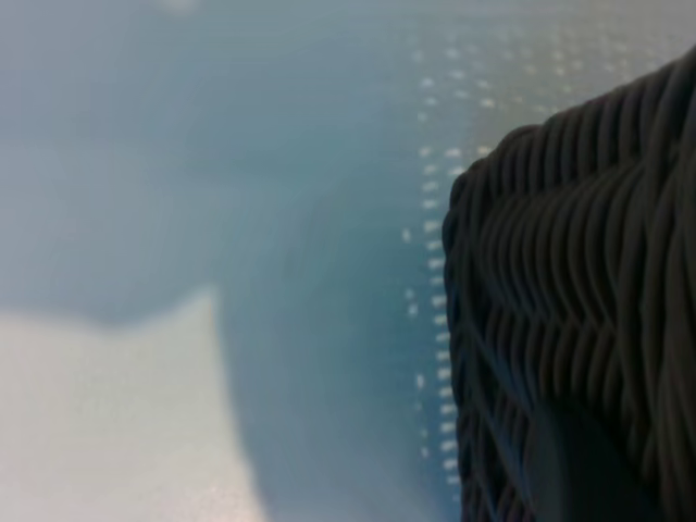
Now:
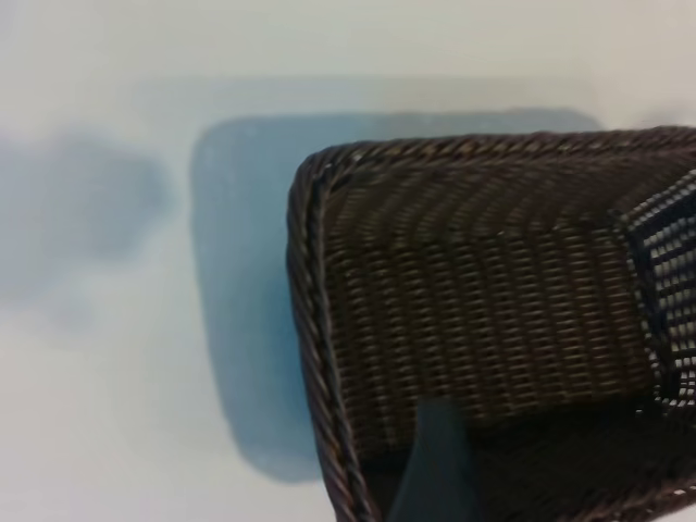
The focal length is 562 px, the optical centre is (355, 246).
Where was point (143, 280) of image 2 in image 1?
[85, 257]
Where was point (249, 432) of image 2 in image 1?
out of view
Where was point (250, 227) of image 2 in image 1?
[328, 148]
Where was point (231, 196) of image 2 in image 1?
[292, 71]
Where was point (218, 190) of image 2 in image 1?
[265, 55]
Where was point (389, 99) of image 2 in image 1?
out of view
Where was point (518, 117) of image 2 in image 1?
out of view
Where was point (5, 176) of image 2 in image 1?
out of view
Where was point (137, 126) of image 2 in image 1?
out of view
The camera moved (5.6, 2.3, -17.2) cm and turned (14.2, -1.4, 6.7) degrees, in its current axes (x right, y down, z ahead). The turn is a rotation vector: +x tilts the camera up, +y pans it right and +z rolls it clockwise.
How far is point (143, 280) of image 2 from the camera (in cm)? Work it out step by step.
Same point in image 1: (85, 257)
Lens distortion: small
With the camera's turn undone = (85, 257) rotated by (-14.2, 1.4, -6.7) degrees = (102, 431)
Disparity in y = 431 − 280 = 151 px
Pixels from centre = 431 − 246 = 185 px
Depth = (focal length × move down − pixels from centre × move ahead) ÷ disparity = (562 × 2.3 − 185 × (-17.2)) ÷ 151 = (1292.6 − (-3182)) ÷ 151 = 4474.6 ÷ 151 = 29.6 cm
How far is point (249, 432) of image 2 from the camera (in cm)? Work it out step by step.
Same point in image 1: out of view, so can't triangulate
Estimated depth ≈ 29.4 cm
